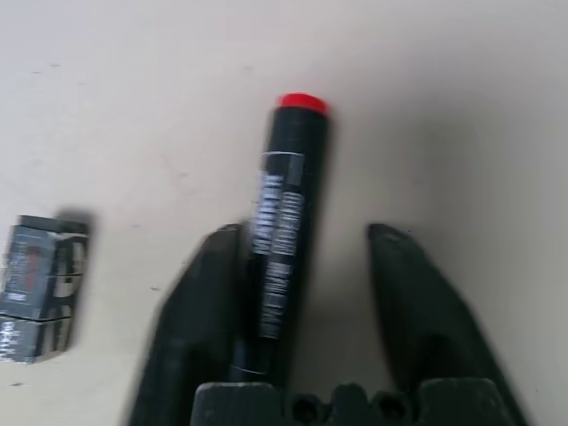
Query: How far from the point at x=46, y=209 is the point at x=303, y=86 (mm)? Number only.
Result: 99
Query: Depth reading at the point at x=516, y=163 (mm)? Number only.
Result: 121
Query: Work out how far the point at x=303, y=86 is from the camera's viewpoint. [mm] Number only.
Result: 132
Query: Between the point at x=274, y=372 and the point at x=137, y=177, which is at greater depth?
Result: point at x=137, y=177
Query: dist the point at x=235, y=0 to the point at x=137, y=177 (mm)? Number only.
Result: 71
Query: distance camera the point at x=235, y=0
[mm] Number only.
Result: 139
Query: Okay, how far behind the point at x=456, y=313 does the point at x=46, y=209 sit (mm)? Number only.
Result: 50
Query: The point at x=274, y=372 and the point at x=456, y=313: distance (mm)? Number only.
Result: 53
